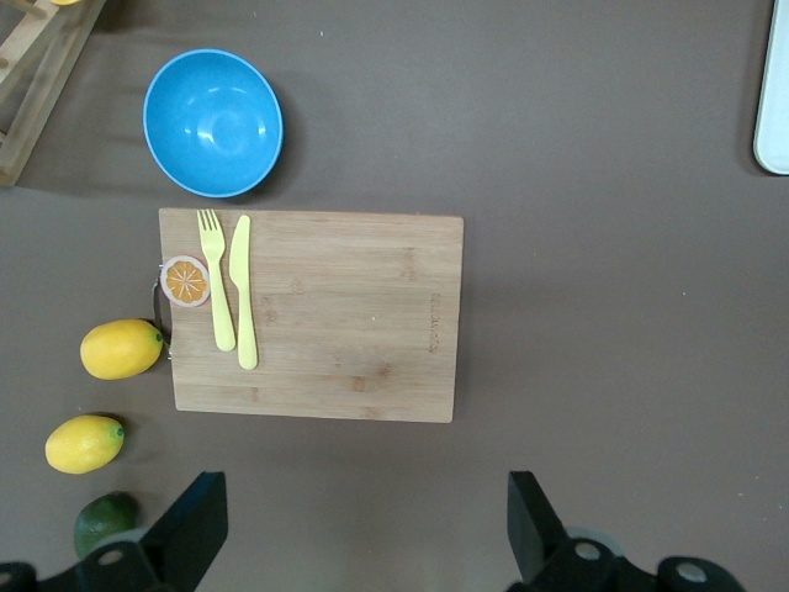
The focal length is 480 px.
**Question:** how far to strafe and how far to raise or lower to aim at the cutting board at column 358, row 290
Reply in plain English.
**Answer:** 3.5 cm left and 4.2 cm up, roughly.

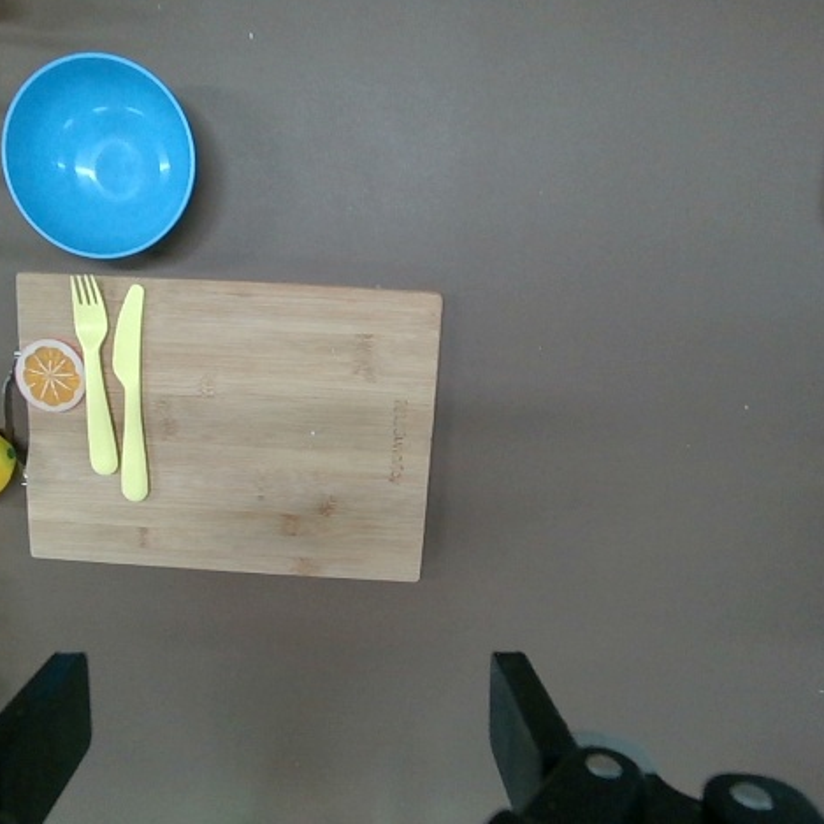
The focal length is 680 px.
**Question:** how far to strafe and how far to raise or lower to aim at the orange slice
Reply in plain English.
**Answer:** 21.7 cm left and 6.4 cm up, roughly.

